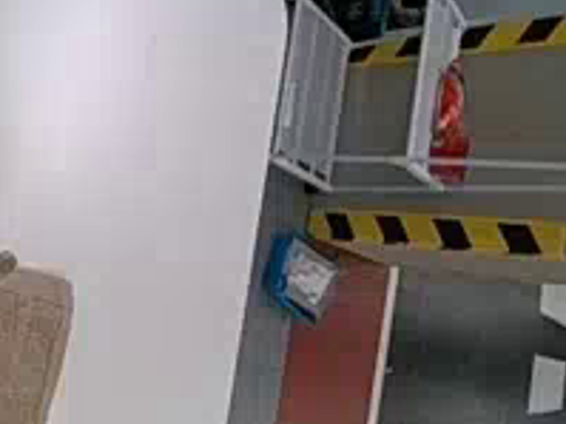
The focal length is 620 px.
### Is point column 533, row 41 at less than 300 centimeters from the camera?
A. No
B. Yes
B

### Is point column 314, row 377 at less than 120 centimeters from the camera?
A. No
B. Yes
A

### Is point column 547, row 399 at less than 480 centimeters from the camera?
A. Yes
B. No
B

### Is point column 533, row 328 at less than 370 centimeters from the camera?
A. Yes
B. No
B

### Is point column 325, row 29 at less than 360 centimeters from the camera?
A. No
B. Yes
B

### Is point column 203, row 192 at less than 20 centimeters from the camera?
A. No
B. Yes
A

